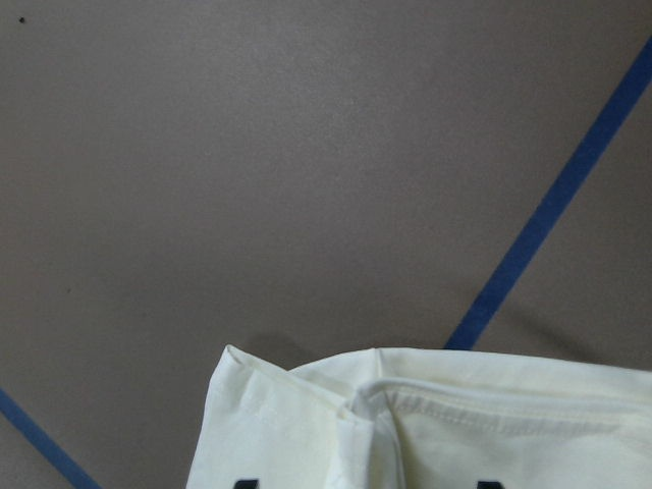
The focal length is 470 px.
Prompt: What's the front-to-back distance from the spot at pixel (580, 229) to the spot at pixel (150, 343), relative to the camera, in mm? Just the number.
Response: 46

Prompt: What is the distance between the camera and the spot at pixel (428, 319), in mm? Just the number.
Response: 211

Prompt: How much distance separates the camera from the spot at pixel (526, 297), in mm? Just the number.
Response: 202

Prompt: What distance separates the spot at pixel (500, 77) from the spot at pixel (428, 319), in mm? Just the number.
Response: 115

Prompt: distance from camera to the spot at pixel (575, 129), in mm? Just the number.
Response: 205

